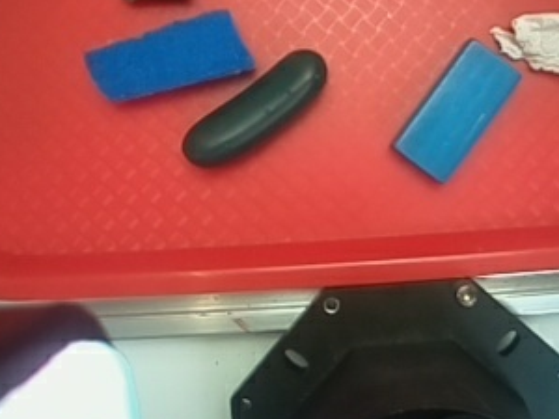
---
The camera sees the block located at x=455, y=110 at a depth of 25.8 centimetres.
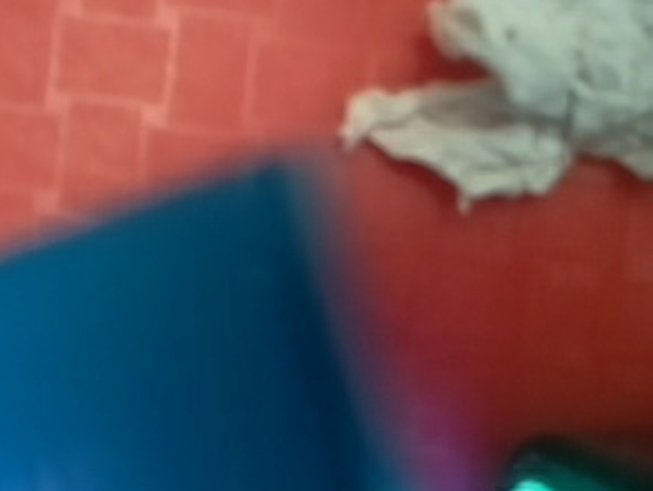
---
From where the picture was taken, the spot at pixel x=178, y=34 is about 6.1 centimetres away.
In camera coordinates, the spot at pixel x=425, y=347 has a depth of 6.3 centimetres.
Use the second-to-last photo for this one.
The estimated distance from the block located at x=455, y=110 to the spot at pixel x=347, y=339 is 10.9 centimetres.
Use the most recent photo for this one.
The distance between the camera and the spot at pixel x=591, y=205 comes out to 6.6 centimetres.
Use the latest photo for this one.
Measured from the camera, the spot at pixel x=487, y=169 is 6.3 centimetres away.
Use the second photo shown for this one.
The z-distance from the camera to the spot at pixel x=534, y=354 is 6.5 centimetres.
